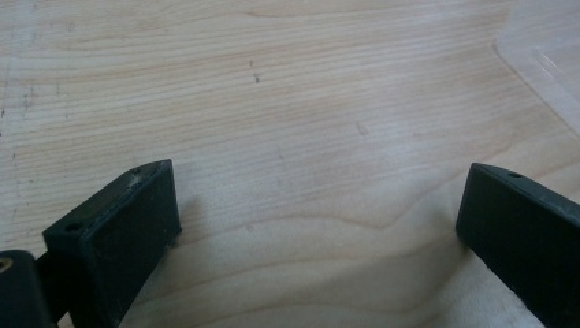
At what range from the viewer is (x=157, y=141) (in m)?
0.111

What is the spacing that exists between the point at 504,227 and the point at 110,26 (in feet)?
0.557

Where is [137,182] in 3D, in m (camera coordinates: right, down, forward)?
(-0.037, 0.004, 0.072)

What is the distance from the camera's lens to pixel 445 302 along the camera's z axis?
8.7 centimetres

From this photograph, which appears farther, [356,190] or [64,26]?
[64,26]

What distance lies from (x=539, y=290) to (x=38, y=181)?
0.150 metres

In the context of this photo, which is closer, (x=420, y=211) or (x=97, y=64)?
(x=420, y=211)

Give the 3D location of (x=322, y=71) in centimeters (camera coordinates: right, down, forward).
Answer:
(1.4, -3.9, 12.5)

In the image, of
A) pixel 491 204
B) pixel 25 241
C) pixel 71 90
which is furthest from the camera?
pixel 71 90

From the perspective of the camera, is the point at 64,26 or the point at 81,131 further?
the point at 64,26

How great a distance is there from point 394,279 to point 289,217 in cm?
3.7

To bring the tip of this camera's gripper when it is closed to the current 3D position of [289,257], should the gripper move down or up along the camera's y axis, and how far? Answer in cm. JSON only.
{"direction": "down", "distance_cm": 2.2}

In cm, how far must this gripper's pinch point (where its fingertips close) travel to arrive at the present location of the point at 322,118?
2.5

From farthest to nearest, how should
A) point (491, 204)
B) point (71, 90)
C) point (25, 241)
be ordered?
1. point (71, 90)
2. point (25, 241)
3. point (491, 204)

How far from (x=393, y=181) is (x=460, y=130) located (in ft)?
0.116

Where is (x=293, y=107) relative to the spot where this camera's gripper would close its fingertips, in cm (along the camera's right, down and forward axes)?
(-0.8, -3.0, 0.4)

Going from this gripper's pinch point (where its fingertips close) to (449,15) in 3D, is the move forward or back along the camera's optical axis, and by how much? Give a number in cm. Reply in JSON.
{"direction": "forward", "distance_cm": 2.6}

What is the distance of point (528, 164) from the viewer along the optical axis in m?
0.106

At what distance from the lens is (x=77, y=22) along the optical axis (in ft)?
0.453

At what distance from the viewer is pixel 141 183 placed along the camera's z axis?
0.237 ft

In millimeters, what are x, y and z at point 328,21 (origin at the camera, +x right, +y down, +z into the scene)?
(18, -67, 138)

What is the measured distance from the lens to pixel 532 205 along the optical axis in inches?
2.48

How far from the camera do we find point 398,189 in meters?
0.103

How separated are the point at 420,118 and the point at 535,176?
0.144 feet

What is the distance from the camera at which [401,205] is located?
0.328 ft

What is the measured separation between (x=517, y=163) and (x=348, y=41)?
82 millimetres

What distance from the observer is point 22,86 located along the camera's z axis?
0.401ft
